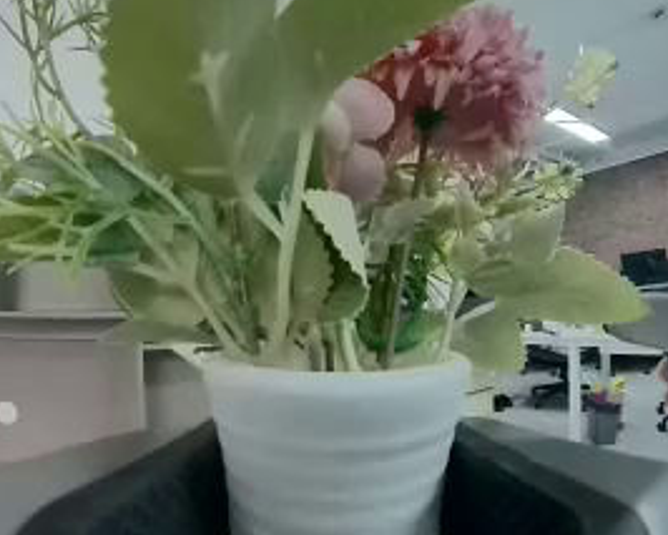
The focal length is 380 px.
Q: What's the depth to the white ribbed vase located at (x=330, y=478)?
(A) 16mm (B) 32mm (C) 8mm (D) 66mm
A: D
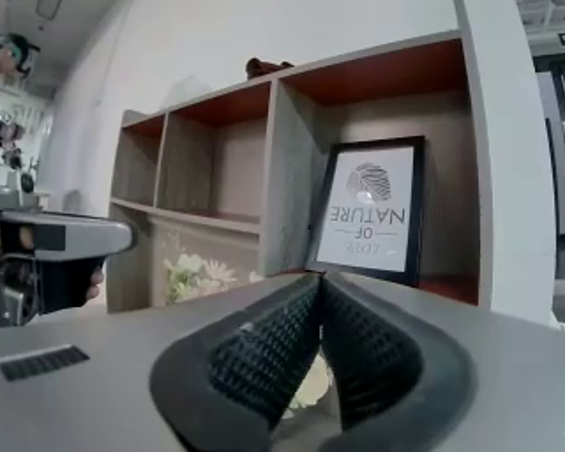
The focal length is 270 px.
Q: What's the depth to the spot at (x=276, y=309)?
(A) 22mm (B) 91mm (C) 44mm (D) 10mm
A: B
